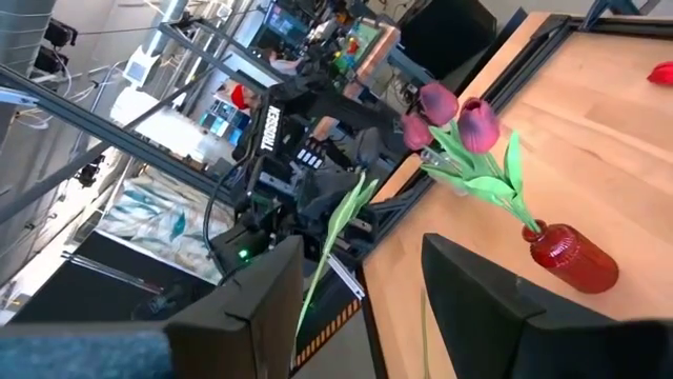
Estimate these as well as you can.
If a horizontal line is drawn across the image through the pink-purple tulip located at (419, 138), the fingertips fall below it.
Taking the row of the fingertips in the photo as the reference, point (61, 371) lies below it.
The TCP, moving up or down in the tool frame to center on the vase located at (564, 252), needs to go 5.9 inches down.
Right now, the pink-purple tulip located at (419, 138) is 12.3 inches from the gripper tips.
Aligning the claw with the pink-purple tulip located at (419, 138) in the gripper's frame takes 3.4 inches to the right and 1.2 inches down.
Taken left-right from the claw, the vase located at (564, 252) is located 9.9 inches to the right.
